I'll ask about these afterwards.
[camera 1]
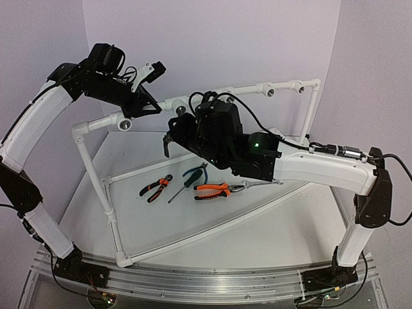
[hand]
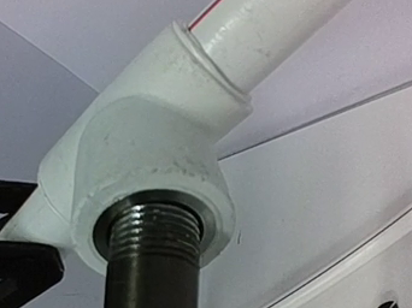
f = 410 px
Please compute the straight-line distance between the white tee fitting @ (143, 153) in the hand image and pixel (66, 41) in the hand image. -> 649mm.
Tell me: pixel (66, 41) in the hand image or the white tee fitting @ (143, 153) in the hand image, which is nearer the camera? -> The white tee fitting @ (143, 153) in the hand image.
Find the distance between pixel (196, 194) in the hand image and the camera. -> 90mm.
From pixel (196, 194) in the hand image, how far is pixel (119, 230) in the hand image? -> 18mm.
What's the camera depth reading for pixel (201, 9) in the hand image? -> 582mm.
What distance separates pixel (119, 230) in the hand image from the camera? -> 86mm.
